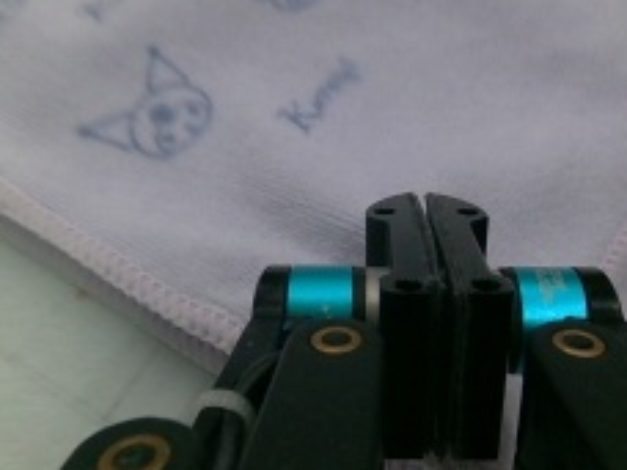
From where the picture was taken, the surface at x=441, y=402 is about 0.086 m away.
Measured point to point, the surface at x=578, y=196 and the surface at x=127, y=105 are 0.114 m apart.
Of the two, the surface at x=171, y=105 and the surface at x=28, y=361, the one nearest the camera is the surface at x=28, y=361.
